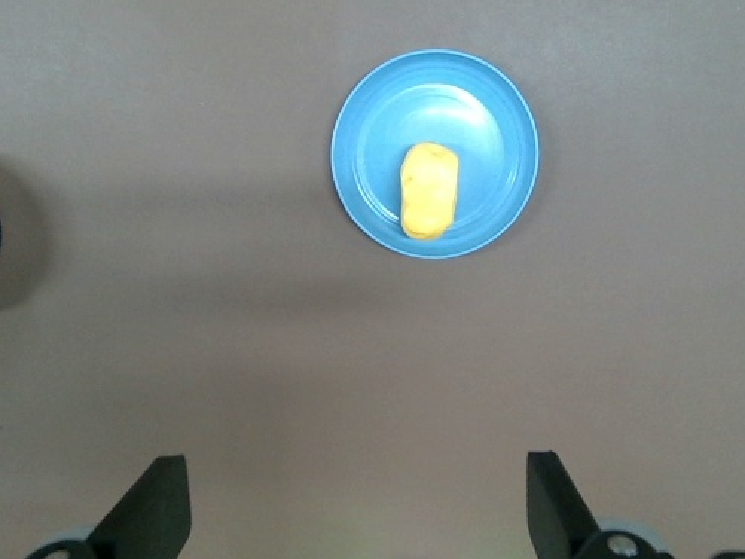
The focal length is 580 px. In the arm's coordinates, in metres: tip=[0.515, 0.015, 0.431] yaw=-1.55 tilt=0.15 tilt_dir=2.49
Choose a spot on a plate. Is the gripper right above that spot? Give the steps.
Plate: pixel (449, 98)
Where the gripper would land: (417, 223)
Gap right in the picture ≈ 0.030 m
Gap up in the picture ≈ 0.113 m
Picture right, in the arm's axes = (cos(yaw), sin(yaw)) = (cos(-1.55), sin(-1.55)) = (0.021, -1.000)
Picture up, in the arm's axes = (-sin(yaw), cos(yaw)) = (1.000, 0.021)
Move = gap right × picture right + gap up × picture up = 0.030 × (0.021, -1.000) + 0.113 × (1.000, 0.021) = (0.114, -0.028) m
New position = tip + move = (0.515, 0.015) + (0.114, -0.028) = (0.629, -0.013) m
Distance to move = √(0.114² + (-0.028)²) = 0.117 m
Lined up (within 0.02 m)? 0.117 ≥ 0.02, so no
